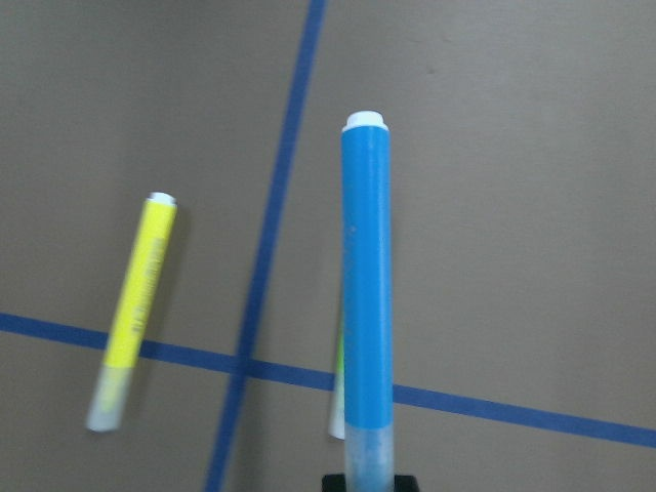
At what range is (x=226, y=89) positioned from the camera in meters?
0.277

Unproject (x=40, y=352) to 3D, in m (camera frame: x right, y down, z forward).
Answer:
(-0.163, 0.061, 0.268)

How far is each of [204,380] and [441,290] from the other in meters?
0.144

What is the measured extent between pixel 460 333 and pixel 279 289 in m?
0.107

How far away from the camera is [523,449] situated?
0.878 feet

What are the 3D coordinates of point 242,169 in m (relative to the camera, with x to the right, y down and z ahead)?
(-0.050, -0.043, 0.274)

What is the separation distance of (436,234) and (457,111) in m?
0.074

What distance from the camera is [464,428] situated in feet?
0.879

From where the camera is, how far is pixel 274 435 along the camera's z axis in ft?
0.870

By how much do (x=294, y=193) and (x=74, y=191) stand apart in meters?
0.128

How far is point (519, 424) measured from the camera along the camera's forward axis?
268 millimetres

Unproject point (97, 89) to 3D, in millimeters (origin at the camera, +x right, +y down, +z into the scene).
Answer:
(-135, -91, 277)

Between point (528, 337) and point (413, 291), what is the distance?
0.071m

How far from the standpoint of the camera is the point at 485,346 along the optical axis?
27.0 cm

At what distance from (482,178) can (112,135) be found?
217mm

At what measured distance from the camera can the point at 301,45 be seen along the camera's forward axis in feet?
0.917

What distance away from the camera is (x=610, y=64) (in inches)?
11.02

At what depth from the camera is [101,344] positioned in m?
0.268
